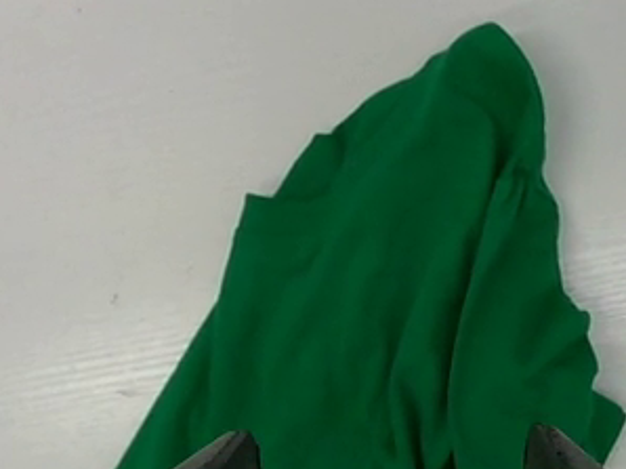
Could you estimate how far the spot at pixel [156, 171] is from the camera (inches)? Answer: ~17.9 in
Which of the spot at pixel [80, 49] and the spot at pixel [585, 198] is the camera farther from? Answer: the spot at pixel [80, 49]
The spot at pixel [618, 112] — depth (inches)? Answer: ~15.6 in
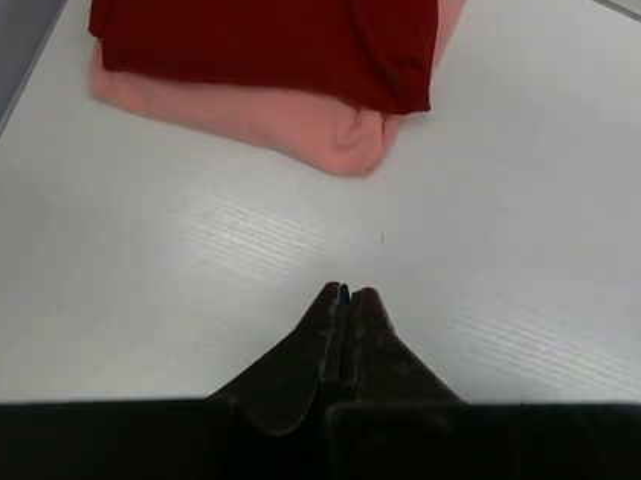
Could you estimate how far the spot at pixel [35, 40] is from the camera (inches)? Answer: ~17.9 in
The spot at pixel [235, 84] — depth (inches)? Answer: ~16.2 in
